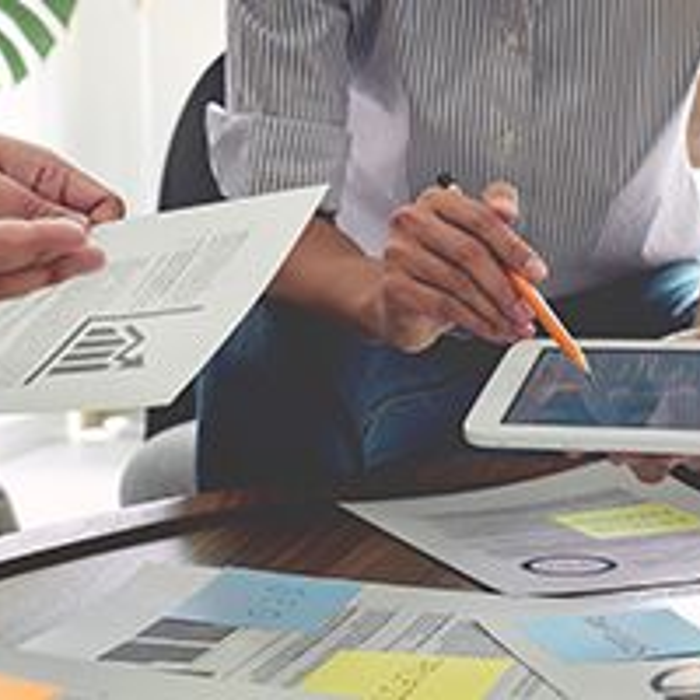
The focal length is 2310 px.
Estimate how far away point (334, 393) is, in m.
1.522
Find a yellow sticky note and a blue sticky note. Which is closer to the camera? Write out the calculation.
Yellow sticky note: at (631, 519), depth ≈ 112.4 cm
Blue sticky note: at (267, 600), depth ≈ 98.0 cm
Compare the depths: 98.0 < 112.4
Answer: blue sticky note
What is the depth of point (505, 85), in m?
1.606
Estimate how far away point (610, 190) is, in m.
1.632
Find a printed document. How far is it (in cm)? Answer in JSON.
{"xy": [15, 337], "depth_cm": 95.7}
